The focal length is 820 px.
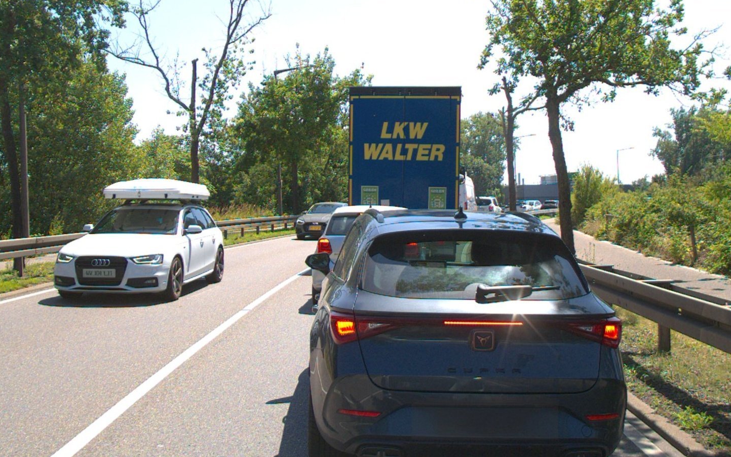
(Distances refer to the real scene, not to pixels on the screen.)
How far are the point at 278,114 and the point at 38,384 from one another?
31735 mm

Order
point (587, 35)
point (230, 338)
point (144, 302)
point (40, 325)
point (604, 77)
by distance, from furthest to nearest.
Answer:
1. point (604, 77)
2. point (587, 35)
3. point (144, 302)
4. point (40, 325)
5. point (230, 338)

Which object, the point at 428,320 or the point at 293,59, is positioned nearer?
the point at 428,320

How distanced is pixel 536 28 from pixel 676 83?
11.1ft

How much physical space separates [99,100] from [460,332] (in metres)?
27.0

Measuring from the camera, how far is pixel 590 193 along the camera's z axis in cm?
3601

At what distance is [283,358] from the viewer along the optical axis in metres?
8.03

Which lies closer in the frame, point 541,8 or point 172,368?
point 172,368

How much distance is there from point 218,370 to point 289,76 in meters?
32.7

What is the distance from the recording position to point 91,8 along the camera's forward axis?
17.2 meters

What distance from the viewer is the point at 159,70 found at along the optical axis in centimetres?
2646

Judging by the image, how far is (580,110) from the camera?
26.3 meters

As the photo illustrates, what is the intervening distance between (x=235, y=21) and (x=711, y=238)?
55.7 ft

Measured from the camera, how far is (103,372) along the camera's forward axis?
714 centimetres

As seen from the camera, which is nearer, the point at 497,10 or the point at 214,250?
the point at 214,250

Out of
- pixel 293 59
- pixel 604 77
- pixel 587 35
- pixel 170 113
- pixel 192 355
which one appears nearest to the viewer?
pixel 192 355

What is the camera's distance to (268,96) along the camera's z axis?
37784 millimetres

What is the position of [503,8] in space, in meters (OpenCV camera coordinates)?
(2.39, -3.61, 14.08)

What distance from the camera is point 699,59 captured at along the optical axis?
1565 centimetres

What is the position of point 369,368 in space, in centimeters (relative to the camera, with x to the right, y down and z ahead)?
(2, 62, 382)

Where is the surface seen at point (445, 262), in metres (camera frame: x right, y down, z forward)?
(0.41, 0.17, 4.23)

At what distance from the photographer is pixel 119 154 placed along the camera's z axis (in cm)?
2935

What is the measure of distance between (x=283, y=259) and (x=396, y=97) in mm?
5236
